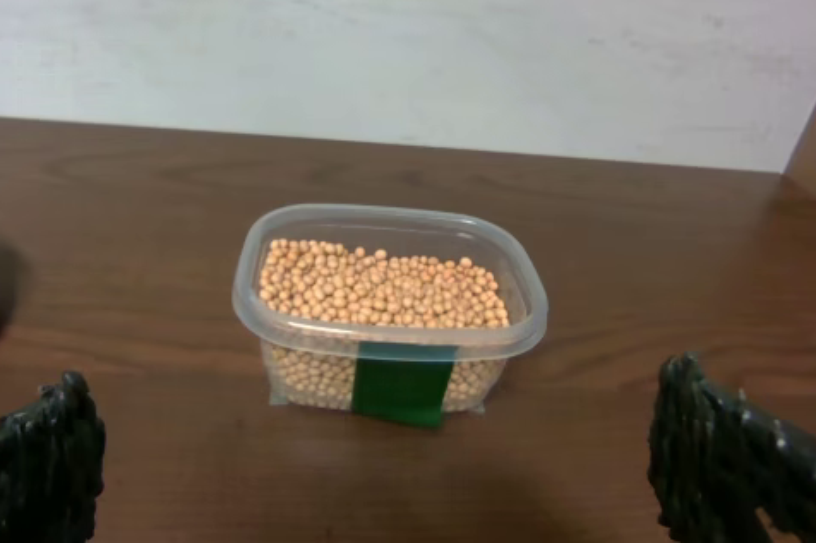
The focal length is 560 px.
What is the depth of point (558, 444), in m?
0.299
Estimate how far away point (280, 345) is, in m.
0.258
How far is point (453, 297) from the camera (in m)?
0.321
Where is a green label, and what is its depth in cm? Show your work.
Pixel: (400, 389)
Endpoints: (354, 376), (446, 388)
Apparent span = sqrt((446 - 354)^2 + (388 - 376)^2) = 93 px
Actual span: about 4.6 cm
Distance from the camera = focal length * actual span / apparent span = 560 * 4.6 / 93 = 27.7 cm
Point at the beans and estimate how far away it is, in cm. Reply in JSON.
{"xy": [383, 283], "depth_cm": 31.9}
